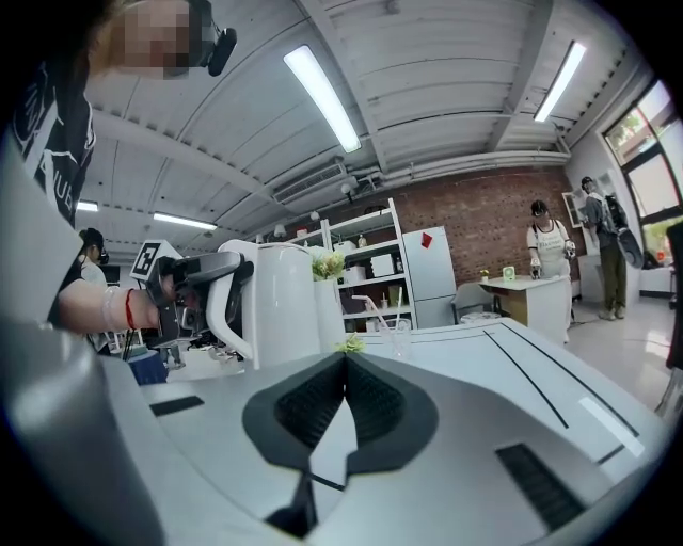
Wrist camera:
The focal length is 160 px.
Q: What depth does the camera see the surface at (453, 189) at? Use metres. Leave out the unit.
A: 2.129
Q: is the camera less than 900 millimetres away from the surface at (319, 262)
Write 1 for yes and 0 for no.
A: 1
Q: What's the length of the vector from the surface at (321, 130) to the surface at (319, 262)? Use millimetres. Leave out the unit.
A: 2023
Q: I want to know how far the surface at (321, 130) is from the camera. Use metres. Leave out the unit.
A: 1.562
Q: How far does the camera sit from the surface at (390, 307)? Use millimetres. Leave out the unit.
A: 2021
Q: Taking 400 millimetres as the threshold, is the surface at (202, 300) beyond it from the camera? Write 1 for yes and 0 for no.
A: 0
